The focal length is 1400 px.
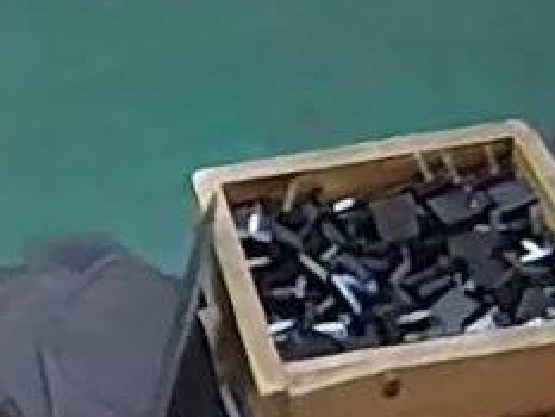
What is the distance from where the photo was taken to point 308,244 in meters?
0.71

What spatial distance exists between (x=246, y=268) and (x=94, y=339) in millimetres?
83

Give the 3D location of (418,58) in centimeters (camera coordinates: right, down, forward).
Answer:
(8.7, -9.3, 87.7)

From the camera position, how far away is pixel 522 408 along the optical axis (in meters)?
0.65

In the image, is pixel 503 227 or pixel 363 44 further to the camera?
pixel 363 44

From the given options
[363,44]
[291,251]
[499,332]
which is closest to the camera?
[499,332]

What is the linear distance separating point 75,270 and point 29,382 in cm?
8.2

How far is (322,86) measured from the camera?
0.92 metres

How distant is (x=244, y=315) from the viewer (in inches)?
25.06

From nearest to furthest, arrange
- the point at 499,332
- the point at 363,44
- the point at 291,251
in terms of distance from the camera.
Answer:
the point at 499,332 < the point at 291,251 < the point at 363,44

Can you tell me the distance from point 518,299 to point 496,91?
19.5 centimetres

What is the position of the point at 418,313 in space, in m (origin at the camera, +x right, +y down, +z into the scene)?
(0.066, 0.049, 0.669)

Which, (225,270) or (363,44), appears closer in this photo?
(225,270)

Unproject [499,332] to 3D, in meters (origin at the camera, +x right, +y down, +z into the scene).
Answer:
(0.098, 0.055, 0.635)

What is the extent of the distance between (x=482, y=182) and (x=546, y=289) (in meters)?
0.07

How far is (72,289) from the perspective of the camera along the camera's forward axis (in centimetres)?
70.1

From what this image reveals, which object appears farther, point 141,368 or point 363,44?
point 363,44

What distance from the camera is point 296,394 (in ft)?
2.02

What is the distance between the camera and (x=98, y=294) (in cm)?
70.1

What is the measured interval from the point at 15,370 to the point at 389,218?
205mm

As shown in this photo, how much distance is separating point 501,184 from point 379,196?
0.204 ft

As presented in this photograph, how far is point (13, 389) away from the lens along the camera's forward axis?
2.096ft

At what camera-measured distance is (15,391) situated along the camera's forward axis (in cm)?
64.0
